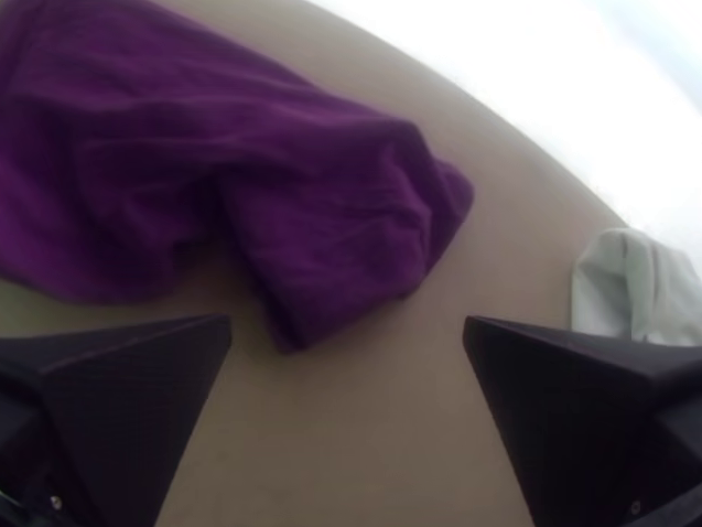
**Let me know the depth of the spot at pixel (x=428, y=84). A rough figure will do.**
36 cm.

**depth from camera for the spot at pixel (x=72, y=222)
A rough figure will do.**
19 cm.

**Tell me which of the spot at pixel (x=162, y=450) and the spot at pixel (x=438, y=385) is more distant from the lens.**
The spot at pixel (x=438, y=385).

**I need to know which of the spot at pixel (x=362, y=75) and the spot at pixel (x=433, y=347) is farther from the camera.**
The spot at pixel (x=362, y=75).

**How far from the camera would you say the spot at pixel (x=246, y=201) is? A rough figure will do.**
21 cm.

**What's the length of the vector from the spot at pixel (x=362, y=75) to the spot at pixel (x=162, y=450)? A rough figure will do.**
35 cm.

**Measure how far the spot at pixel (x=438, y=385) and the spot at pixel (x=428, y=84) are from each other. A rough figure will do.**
29 cm.

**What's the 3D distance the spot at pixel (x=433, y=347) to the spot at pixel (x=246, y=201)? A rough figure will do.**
15 cm.

